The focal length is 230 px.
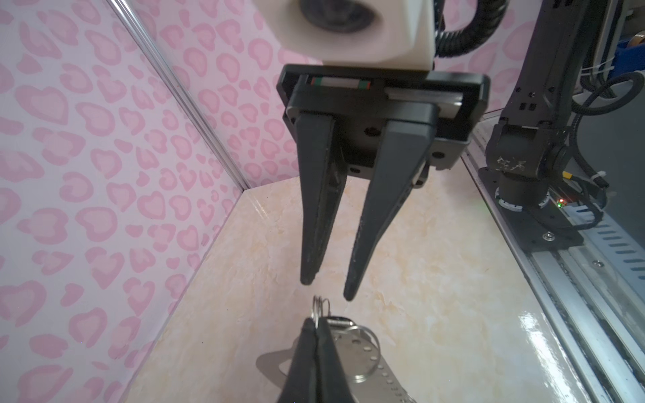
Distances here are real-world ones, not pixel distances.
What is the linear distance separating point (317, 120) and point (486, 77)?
74 mm

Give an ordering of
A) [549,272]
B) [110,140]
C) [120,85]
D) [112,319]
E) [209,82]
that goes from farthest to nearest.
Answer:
[209,82], [120,85], [110,140], [112,319], [549,272]

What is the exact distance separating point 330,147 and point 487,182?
48.0 centimetres

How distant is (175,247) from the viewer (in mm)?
630

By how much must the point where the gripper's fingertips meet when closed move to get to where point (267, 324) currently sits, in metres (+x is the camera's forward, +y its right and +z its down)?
(0.337, -0.087, 0.169)

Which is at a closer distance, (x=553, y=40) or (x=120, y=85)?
(x=553, y=40)

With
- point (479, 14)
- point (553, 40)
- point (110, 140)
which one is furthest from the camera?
point (110, 140)

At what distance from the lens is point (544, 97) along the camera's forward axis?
285 mm

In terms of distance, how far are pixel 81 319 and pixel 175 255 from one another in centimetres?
21.4

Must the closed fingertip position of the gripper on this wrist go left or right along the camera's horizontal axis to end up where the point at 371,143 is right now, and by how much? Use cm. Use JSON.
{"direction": "right", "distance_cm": 3.2}

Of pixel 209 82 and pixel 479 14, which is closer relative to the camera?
pixel 479 14

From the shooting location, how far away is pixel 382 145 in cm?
9.9

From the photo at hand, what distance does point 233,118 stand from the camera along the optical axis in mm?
760

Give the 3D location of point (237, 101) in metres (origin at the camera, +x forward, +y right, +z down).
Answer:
(0.724, -0.244, -0.299)

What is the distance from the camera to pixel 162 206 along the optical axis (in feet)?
2.024

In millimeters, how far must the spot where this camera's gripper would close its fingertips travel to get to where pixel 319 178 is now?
63

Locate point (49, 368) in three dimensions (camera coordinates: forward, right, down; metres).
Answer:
(0.386, -0.454, 0.269)

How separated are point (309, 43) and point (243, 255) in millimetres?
603

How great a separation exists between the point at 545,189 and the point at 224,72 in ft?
2.580

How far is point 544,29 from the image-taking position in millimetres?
271

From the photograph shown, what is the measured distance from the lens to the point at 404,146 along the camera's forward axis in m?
0.096

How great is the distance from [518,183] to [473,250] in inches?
4.69

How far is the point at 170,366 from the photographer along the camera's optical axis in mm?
450

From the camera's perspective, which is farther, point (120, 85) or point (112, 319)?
point (120, 85)

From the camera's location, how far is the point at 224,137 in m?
0.808

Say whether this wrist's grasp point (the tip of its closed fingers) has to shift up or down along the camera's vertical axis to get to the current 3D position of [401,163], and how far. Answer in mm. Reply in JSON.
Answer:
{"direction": "up", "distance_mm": 66}

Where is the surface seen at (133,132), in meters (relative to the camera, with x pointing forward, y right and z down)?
(0.582, -0.464, -0.166)
